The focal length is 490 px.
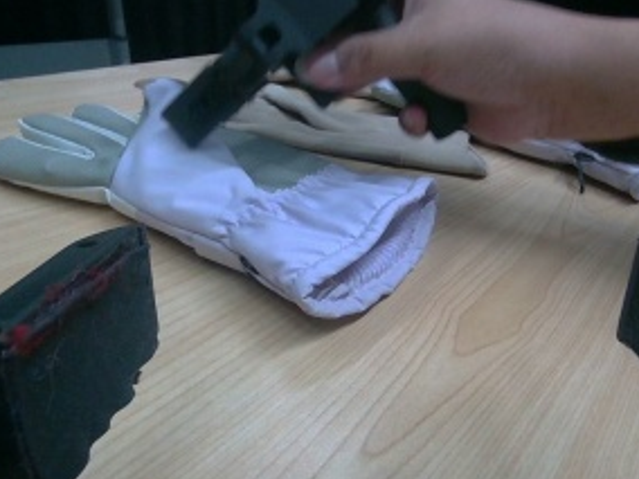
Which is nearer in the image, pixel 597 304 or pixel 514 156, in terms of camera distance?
pixel 597 304

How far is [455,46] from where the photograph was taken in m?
0.21

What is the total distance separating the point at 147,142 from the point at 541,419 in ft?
0.69

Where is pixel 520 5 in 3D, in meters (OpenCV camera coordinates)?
(0.093, -0.107, 0.216)

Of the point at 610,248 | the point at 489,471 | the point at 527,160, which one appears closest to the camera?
the point at 489,471

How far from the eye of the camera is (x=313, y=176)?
25.1 cm

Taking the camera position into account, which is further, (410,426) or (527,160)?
(527,160)

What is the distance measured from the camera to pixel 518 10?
21.4 cm

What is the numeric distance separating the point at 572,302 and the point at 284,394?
5.47 inches

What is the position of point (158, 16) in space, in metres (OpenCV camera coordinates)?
(-0.321, -0.447, 0.976)

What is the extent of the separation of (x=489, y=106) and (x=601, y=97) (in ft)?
0.16

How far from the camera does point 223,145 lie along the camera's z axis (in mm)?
260

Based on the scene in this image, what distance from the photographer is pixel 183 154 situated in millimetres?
244

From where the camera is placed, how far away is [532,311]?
8.24 inches

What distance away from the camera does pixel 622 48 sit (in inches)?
7.91

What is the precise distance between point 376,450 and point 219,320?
80 mm

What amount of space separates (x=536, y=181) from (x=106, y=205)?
27.5 cm

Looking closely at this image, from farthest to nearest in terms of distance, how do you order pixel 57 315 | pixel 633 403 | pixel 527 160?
pixel 527 160 → pixel 633 403 → pixel 57 315

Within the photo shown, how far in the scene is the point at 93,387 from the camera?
7.4 cm

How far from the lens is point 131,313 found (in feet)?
0.28

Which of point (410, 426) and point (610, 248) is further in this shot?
point (610, 248)

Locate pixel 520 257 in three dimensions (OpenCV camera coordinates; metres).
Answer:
(0.104, 0.009, 0.248)

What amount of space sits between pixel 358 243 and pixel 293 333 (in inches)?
1.71
